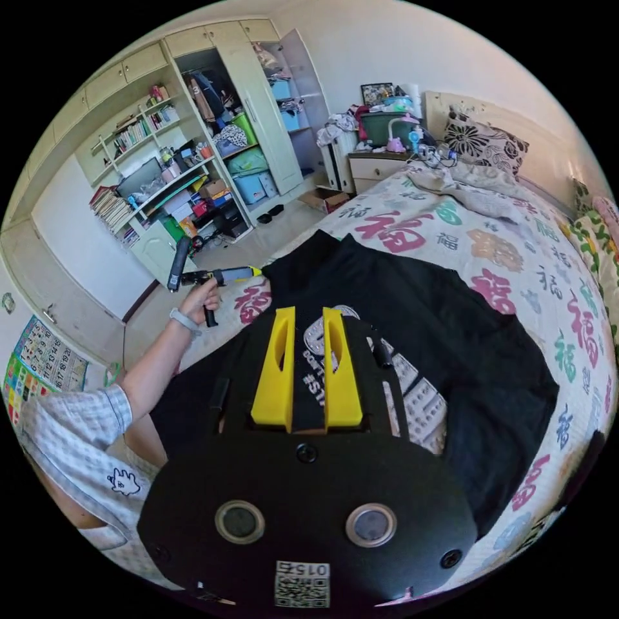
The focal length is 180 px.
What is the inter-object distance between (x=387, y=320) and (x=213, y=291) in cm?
39.2

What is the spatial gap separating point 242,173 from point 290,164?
2.123 ft

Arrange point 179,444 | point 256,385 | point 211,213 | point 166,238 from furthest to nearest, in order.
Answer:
point 211,213, point 166,238, point 179,444, point 256,385

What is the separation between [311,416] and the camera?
0.895ft

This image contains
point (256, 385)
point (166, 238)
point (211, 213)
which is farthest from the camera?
point (211, 213)

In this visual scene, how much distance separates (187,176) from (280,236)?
1.259 metres

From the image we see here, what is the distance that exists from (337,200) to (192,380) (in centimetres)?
185.8

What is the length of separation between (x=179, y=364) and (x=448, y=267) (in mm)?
754

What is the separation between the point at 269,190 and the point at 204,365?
2.408m

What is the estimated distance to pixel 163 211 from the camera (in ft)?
4.845

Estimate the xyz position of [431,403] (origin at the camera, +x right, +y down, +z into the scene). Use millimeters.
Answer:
(196, 144, 235)

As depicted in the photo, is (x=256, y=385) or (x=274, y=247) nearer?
(x=256, y=385)

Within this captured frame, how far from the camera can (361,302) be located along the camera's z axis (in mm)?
374

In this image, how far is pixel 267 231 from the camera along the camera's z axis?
6.080ft

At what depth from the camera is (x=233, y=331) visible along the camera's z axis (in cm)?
43.7

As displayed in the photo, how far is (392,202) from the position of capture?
2.057 feet

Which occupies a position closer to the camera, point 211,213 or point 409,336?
point 409,336

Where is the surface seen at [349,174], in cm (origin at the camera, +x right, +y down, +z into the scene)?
(38.8, -141.5, 148.5)

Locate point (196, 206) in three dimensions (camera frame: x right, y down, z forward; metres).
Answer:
(-1.417, -1.342, 1.738)

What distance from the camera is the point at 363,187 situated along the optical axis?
146.4 cm

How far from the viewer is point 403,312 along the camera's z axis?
33.4 centimetres

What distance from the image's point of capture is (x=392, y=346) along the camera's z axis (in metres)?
0.304

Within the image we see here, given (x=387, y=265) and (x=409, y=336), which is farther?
(x=387, y=265)
